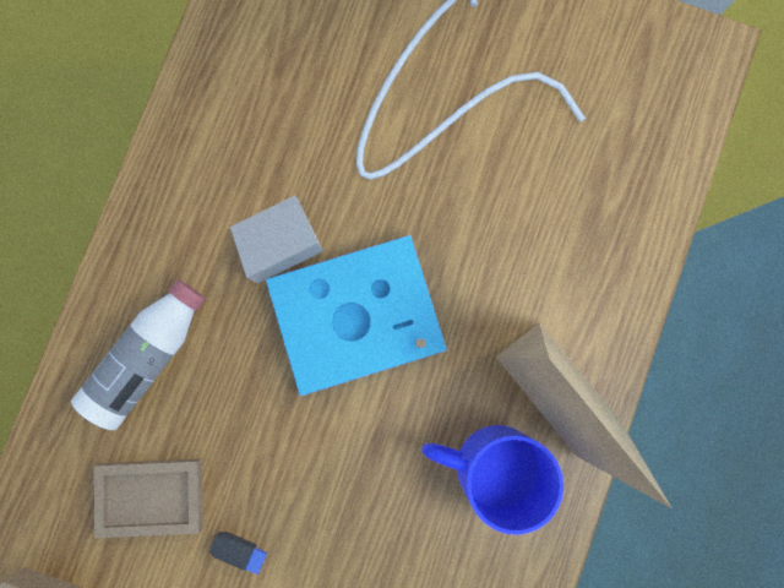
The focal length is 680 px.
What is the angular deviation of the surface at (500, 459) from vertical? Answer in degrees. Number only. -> 90
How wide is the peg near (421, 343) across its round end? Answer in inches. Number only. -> 0.3
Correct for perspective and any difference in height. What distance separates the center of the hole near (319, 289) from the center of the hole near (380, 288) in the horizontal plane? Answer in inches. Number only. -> 2.1
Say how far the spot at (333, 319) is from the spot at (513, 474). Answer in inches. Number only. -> 8.4
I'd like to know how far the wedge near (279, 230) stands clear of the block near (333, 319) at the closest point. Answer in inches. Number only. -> 0.2
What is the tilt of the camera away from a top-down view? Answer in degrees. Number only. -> 5
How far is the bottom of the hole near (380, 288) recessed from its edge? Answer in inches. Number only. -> 0.5
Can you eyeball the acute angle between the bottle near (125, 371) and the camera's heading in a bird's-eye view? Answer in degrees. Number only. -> 36
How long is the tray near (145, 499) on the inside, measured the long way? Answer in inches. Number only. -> 2.9
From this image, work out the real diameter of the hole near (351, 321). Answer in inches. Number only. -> 1.4
